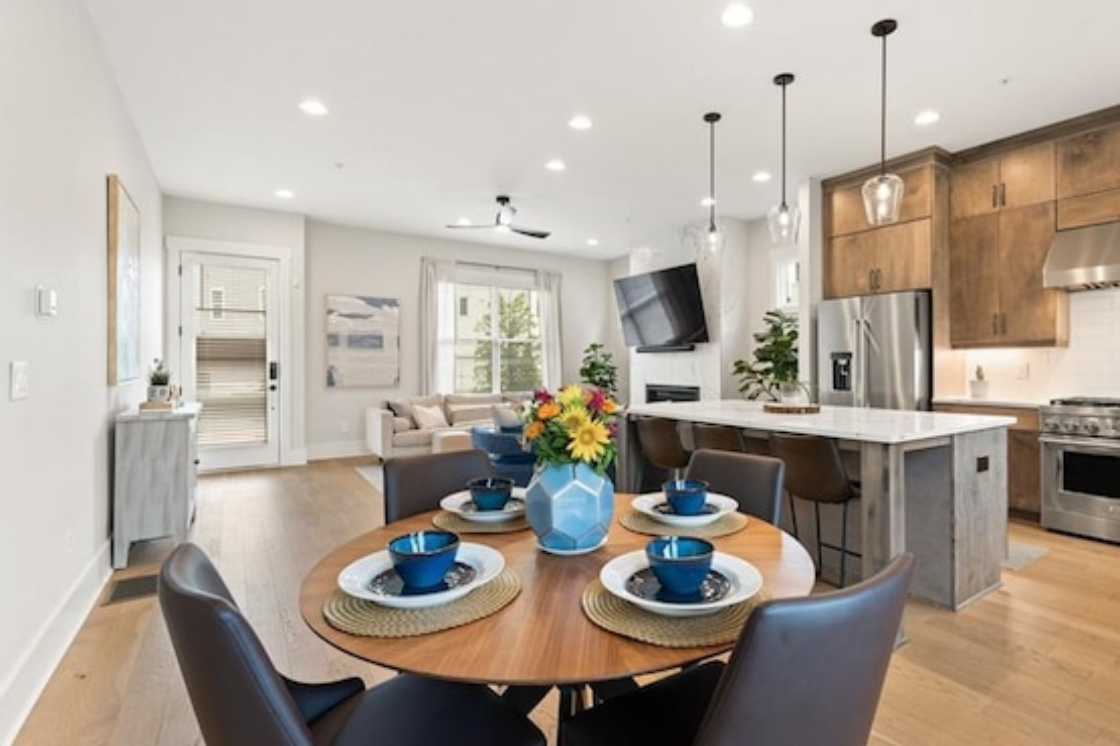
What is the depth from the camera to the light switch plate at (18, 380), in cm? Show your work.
Opposite edges: (19, 360), (19, 400)
Physical size across the line of sight ≈ 13.4 cm
Size in pixels = 400 - 360 = 40 px
Focal length ≈ 600 px
Distance = focal length * physical size / size in pixels = 600 * 13.4 / 40 = 201.0 cm
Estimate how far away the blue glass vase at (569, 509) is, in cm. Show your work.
Opposite edges: (569, 463), (569, 555)
Physical size across the line of sight ≈ 21.0 cm
Size in pixels = 555 - 463 = 92 px
Distance = focal length * physical size / size in pixels = 600 * 21.0 / 92 = 137.0 cm
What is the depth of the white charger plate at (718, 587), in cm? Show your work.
Opposite edges: (598, 582), (763, 584)
Physical size across the line of sight ≈ 31.5 cm
Size in pixels = sqrt((763 - 598)^2 + (584 - 582)^2) = 165 px
Distance = focal length * physical size / size in pixels = 600 * 31.5 / 165 = 114.5 cm
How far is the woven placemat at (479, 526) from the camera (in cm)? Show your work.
Opposite edges: (431, 521), (529, 527)
Physical size across the line of sight ≈ 25.9 cm
Size in pixels = sqrt((529 - 431)^2 + (527 - 521)^2) = 98 px
Distance = focal length * physical size / size in pixels = 600 * 25.9 / 98 = 158.6 cm
